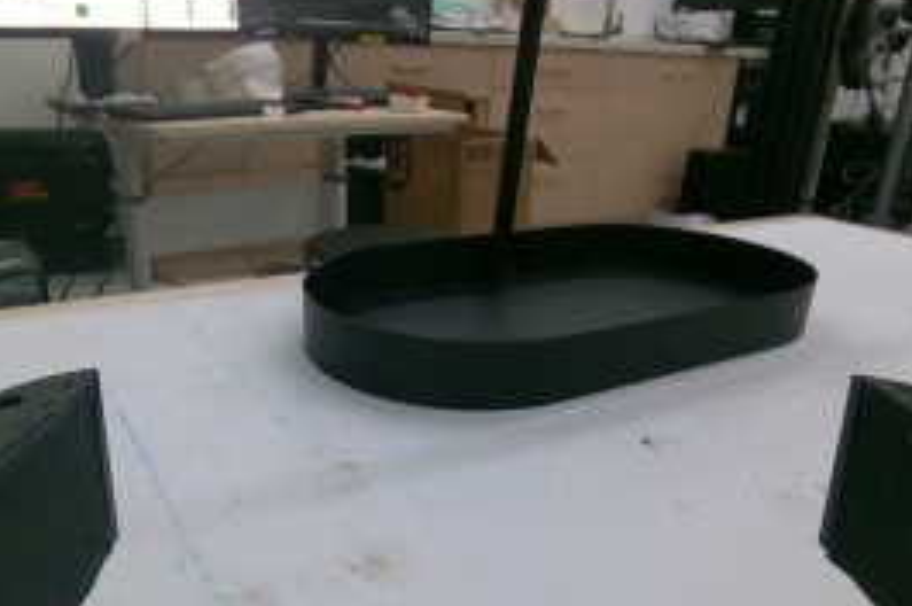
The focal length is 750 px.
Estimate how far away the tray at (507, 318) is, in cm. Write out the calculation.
Real span ≈ 25.6 cm
Edge pixels: (304, 340), (811, 291)
Apparent span = √((811 − 304)² + (340 − 291)²) = 509 px
Depth = focal length × real span / apparent span = 750 × 25.6 / 509 = 37.7 cm
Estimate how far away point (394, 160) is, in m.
2.586
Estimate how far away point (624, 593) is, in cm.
20.4
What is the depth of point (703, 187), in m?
3.207
